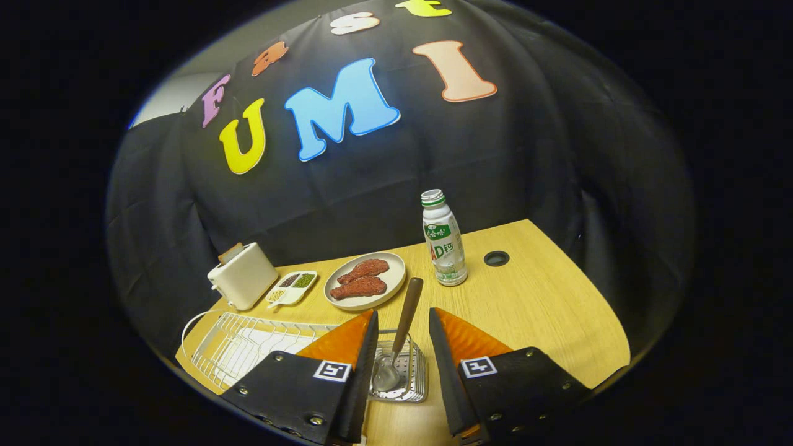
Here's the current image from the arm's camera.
Looking at the wooden table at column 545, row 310 and the white toaster, the one further back is the white toaster.
The width of the white drink bottle is 5.7cm.
The 3D distance between the round beige plate at column 394, row 274 and the wooden table comes to 32.0cm.
